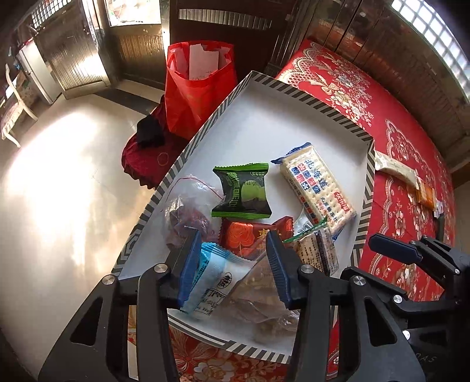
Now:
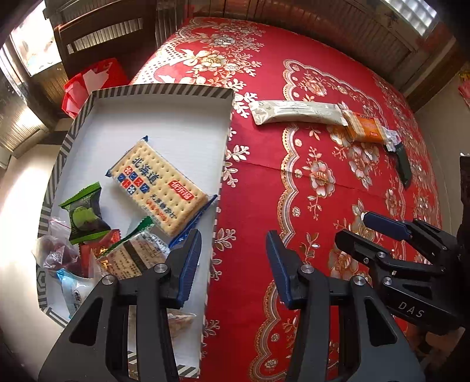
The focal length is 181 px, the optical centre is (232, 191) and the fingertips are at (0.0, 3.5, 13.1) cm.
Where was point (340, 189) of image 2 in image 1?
[406, 234]
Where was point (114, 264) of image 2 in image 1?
[304, 249]
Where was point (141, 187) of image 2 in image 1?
[313, 187]
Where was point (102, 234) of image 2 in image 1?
[259, 216]
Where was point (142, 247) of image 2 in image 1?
[326, 239]
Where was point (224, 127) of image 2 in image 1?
[359, 163]
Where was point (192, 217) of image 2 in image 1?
[343, 224]
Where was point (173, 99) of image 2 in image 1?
[327, 121]
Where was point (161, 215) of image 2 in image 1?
[328, 216]
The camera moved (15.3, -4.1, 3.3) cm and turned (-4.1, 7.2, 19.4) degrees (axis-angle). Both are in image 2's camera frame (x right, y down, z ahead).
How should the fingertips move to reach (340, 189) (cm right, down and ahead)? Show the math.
Match in image 1: (406, 234)
Lens distortion: too large to triangulate
Estimated depth: about 22.3 cm
Right of the camera: about 15.1 cm
Down from the camera: about -0.3 cm
Offset = (right, down, depth) - fingertips = (15.1, -0.3, 22.3) - (0.0, 3.5, 13.1) = (15.1, -3.8, 9.2) cm
Between the fingers? no
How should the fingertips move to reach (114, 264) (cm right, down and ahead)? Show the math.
Match in image 1: (304, 249)
Lens distortion: too large to triangulate
Estimated depth: about 11.9 cm
Right of the camera: about -9.9 cm
Down from the camera: about 6.1 cm
Offset = (right, down, depth) - fingertips = (-9.9, 6.1, 11.9) - (0.0, 3.5, 13.1) = (-9.9, 2.6, -1.2) cm
Between the fingers? no
